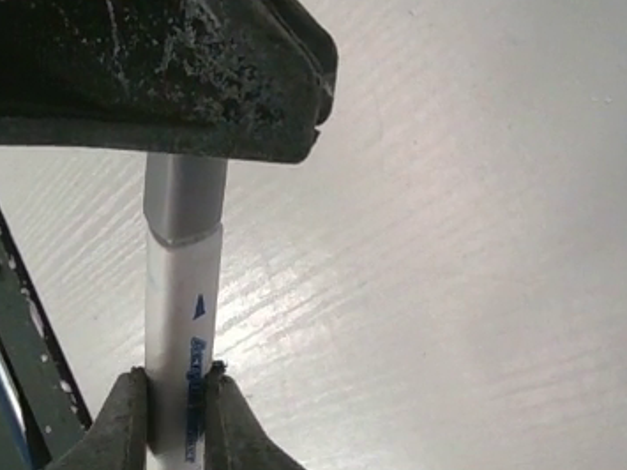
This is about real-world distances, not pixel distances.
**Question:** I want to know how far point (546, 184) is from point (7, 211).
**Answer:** roughly 24.3 cm

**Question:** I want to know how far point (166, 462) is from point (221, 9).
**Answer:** roughly 8.0 cm

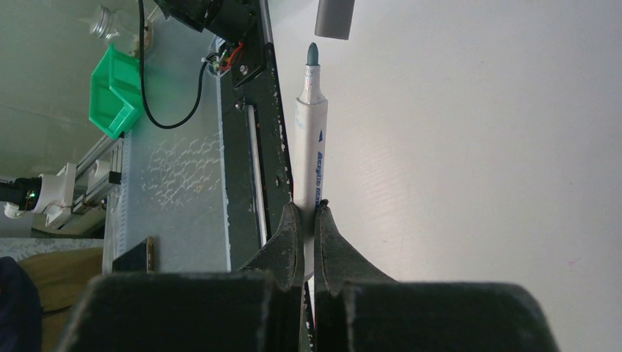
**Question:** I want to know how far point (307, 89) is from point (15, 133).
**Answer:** roughly 201.0 cm

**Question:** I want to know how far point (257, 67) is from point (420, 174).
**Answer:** roughly 29.6 cm

